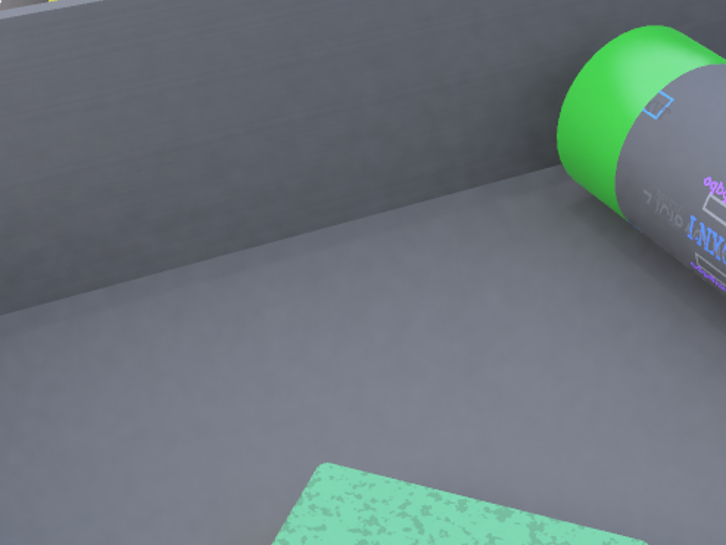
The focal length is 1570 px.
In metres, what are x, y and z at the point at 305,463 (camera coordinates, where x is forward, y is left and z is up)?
(0.522, 0.019, -0.063)

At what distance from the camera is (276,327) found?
58.6 centimetres

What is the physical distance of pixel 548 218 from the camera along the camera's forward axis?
2.154 feet

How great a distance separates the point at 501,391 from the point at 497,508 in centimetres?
9.6

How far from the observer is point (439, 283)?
614mm

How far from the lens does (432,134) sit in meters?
0.650

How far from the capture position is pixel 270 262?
62.3 cm

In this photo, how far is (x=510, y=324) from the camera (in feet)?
1.940

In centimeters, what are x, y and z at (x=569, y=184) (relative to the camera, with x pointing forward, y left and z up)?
(68.1, -9.0, 3.8)

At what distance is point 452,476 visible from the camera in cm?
51.8

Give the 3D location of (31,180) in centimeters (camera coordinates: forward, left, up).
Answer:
(56.7, 11.9, 3.3)

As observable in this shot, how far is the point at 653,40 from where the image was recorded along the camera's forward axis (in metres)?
0.628

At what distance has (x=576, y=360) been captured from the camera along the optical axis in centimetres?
57.3
